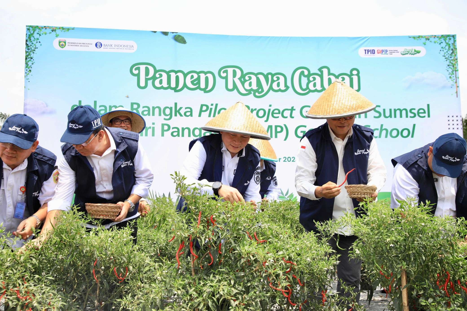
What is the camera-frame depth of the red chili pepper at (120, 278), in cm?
206.6
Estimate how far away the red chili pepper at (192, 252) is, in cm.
180.6
